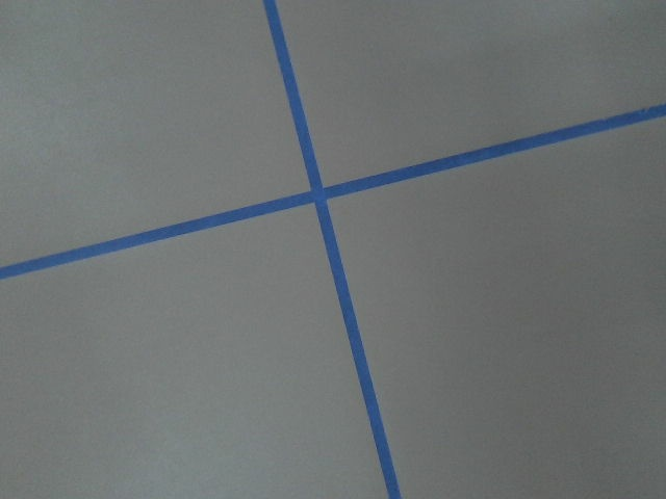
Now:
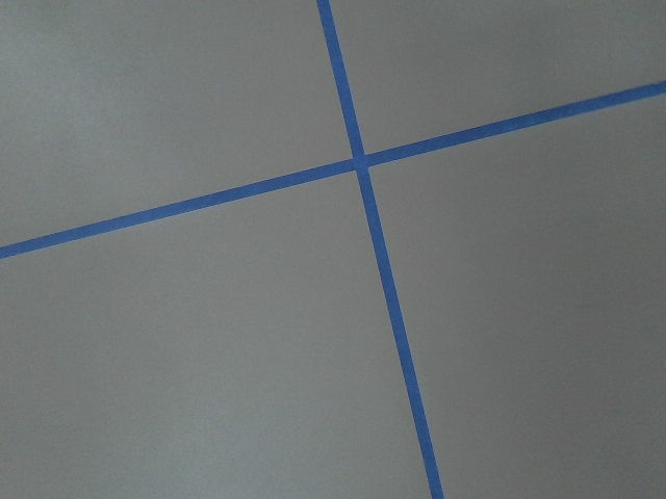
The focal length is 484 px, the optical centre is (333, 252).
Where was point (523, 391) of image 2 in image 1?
[483, 423]
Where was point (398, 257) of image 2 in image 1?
[356, 289]
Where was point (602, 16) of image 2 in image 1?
[552, 53]
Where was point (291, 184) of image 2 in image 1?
[249, 216]
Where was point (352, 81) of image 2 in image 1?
[309, 114]
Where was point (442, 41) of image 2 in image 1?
[398, 75]
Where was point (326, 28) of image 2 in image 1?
[283, 62]
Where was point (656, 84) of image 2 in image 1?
[605, 119]
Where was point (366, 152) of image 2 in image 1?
[324, 185]
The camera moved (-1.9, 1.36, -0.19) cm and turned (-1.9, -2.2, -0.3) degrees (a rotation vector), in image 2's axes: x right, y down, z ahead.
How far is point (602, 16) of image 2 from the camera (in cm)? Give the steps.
In image 1: (552, 53)
Lens distortion: small
Without the rotation = (552, 53) rotated by (1.9, 2.2, 0.3) degrees = (579, 31)
Parallax in x = 579 - 602 = -23 px
Pixels from centre = 579 - 333 = 246 px
Depth = (focal length * move right - pixels from centre * move ahead) / parallax = (484 * (-1.9) - 246 * (-0.19)) / (-23) = (-919.6 - (-46.74)) / (-23) = -872.86 / (-23) = 38.0 cm
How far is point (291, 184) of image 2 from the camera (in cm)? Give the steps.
In image 1: (249, 216)
Lens distortion: small
Without the rotation = (249, 216) rotated by (1.9, 2.2, 0.3) degrees = (268, 200)
Parallax in x = 268 - 291 = -23 px
Pixels from centre = 268 - 333 = -65 px
Depth = (focal length * move right - pixels from centre * move ahead) / parallax = (484 * (-1.9) - (-65) * (-0.19)) / (-23) = (-919.6 - 12.35) / (-23) = -931.95 / (-23) = 40.5 cm
